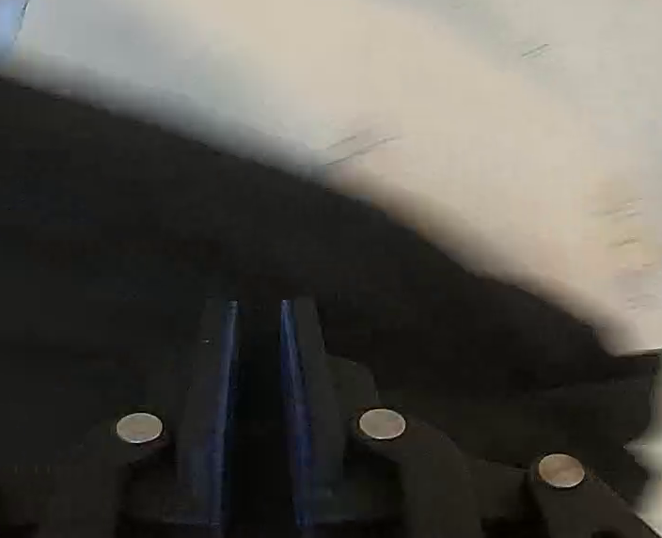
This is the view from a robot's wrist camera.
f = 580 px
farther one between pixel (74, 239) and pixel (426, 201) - Pixel (426, 201).
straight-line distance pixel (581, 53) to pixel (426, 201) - 98 mm.
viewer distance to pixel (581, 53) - 196 mm.
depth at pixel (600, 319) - 176 mm.
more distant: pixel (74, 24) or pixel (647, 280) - Pixel (647, 280).
